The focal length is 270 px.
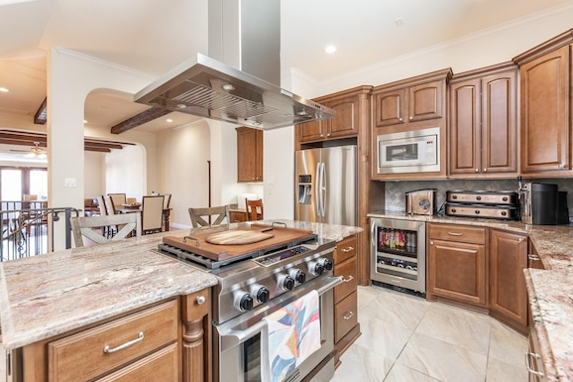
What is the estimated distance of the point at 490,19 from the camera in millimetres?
2762

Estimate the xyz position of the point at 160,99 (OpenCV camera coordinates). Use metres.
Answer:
(-0.74, -0.53, 1.53)

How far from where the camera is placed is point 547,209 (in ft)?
7.88

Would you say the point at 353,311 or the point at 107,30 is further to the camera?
the point at 107,30

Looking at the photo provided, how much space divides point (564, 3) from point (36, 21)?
4.97m

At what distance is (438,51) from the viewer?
328 centimetres

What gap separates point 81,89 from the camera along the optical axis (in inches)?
127

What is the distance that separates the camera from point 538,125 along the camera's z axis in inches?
92.1

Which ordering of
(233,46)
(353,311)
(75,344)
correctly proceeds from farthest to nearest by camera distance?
1. (353,311)
2. (233,46)
3. (75,344)

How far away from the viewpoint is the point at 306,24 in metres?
2.75

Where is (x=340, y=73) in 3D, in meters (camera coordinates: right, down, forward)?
(0.79, -1.73, 3.98)

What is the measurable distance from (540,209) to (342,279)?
1.94m

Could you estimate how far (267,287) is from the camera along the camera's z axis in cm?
128

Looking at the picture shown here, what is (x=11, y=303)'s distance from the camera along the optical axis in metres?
0.80

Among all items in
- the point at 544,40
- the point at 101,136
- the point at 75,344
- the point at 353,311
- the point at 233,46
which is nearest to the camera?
the point at 75,344

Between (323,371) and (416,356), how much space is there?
0.81m

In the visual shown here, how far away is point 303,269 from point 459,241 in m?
1.98

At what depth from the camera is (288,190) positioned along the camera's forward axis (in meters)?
3.84

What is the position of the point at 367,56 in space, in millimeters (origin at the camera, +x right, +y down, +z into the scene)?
(1024, -1724, 3457)

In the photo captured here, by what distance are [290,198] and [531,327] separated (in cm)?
291

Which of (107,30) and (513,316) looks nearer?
(513,316)

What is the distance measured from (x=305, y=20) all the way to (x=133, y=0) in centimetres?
160
